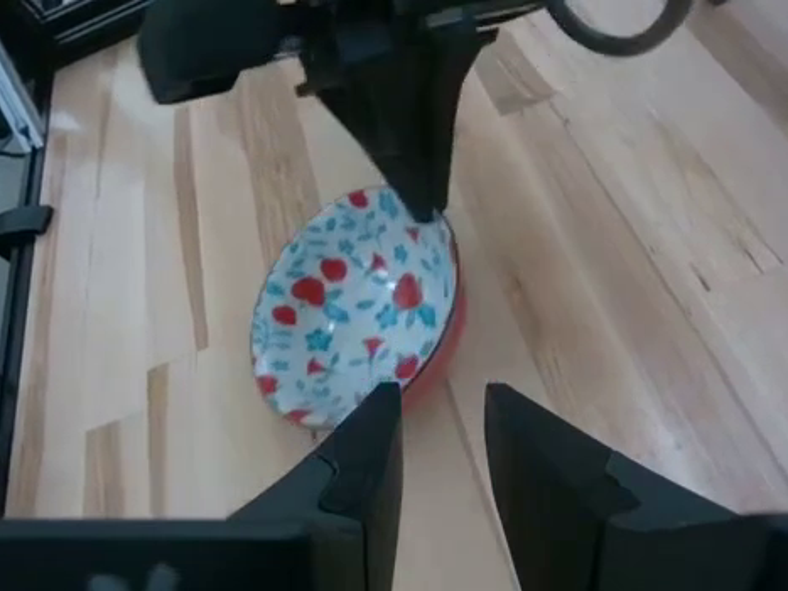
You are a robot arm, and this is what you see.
**Question:** State the distance between the gripper fingertips and the bowl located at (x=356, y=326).
[A] 38.0 cm [B] 82.1 cm [C] 8.2 cm [D] 17.6 cm
**Answer:** D

